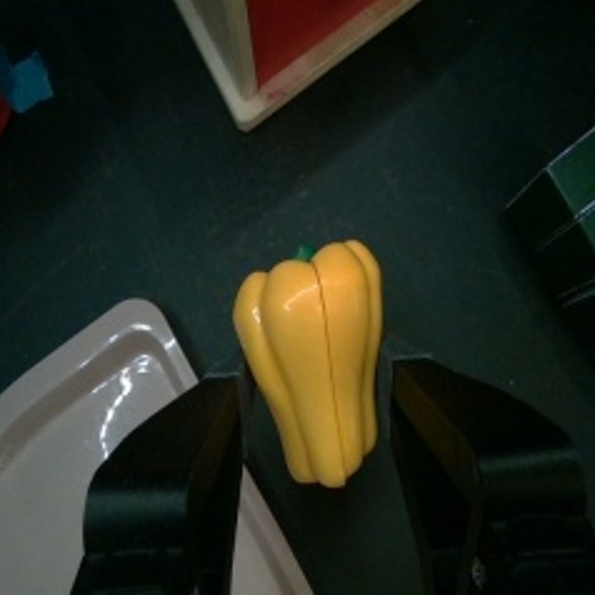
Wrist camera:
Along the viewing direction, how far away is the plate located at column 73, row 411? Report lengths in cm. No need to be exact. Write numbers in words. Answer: Nineteen centimetres
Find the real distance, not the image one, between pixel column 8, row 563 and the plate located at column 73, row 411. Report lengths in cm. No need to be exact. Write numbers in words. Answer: Six centimetres
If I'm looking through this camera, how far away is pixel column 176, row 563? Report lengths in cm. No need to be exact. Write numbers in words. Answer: Seven centimetres
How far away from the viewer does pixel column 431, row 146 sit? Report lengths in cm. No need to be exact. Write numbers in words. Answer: Twenty-one centimetres
